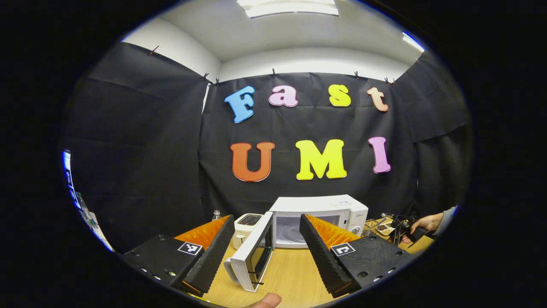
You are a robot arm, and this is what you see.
i need the depth for the spot at pixel column 352, row 113
Give it in centimeters. Reply in plain English.
83.2cm from the camera.
Depth reading at the spot at pixel column 226, row 84? Give it in centimeters. Reply in plain English.
Its depth is about 100.7cm.
Tell me how far into the scene the spot at pixel column 351, row 155 sits, measured from the camera. Give it in centimeters. Reply in plain English.
78.2cm, roughly.
